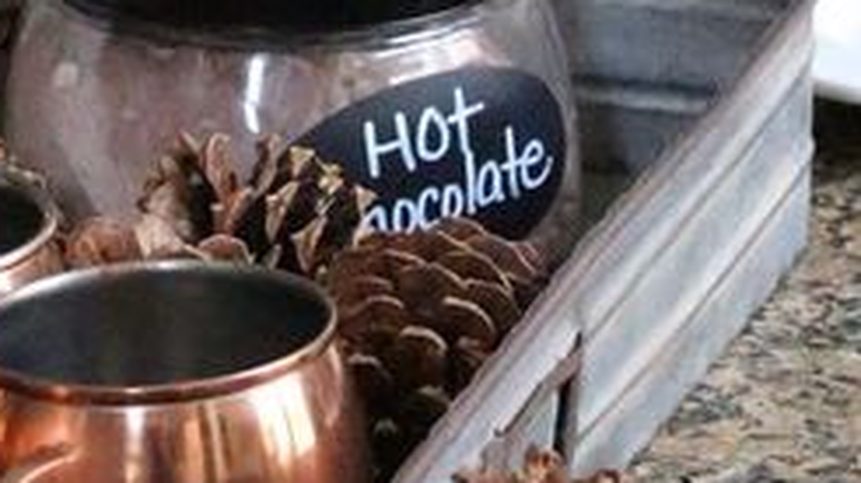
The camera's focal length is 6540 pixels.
Tell me how far into the scene the hot chocolate powder jar near (299, 64) sits, measured from the camera.
1.55 meters

